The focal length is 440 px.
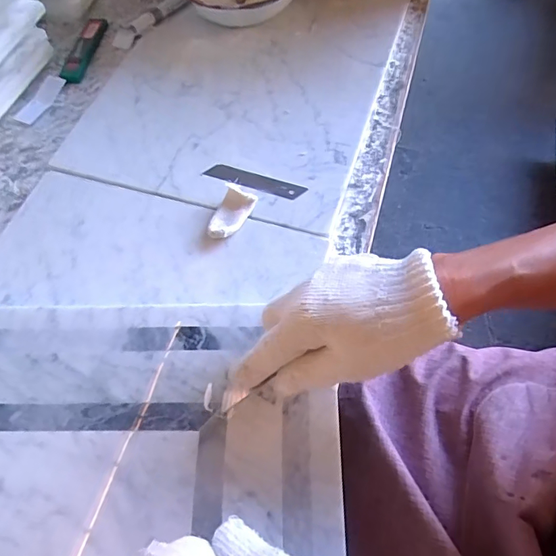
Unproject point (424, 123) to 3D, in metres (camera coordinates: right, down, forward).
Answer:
(0.485, -0.513, 1.468)

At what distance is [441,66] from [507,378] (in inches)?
56.75

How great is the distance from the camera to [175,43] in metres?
0.546

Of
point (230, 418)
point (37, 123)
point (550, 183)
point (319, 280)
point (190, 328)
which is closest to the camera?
point (319, 280)

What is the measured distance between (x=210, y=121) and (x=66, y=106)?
0.182 m

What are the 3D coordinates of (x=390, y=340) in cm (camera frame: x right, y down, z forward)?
(6.6, 3.7, 26.1)

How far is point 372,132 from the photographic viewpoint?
0.480 meters

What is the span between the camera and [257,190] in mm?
437

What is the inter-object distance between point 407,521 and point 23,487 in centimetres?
28.8

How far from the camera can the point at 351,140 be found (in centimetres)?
46.7

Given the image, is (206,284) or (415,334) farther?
(206,284)

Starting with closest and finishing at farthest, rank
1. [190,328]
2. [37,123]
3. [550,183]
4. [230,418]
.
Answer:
[230,418], [190,328], [37,123], [550,183]

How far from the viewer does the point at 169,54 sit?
0.539 metres

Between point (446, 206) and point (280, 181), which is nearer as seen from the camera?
point (280, 181)

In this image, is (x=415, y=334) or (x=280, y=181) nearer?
(x=415, y=334)

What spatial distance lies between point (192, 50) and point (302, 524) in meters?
0.517

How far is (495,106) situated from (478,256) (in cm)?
144.5

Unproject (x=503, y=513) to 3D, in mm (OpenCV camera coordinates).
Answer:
(166, 174, 327)

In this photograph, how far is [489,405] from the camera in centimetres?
39.1

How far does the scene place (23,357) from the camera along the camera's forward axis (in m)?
0.351

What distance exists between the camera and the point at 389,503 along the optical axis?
37.4cm

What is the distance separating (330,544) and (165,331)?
0.633 feet

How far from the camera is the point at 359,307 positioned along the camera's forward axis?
265 mm
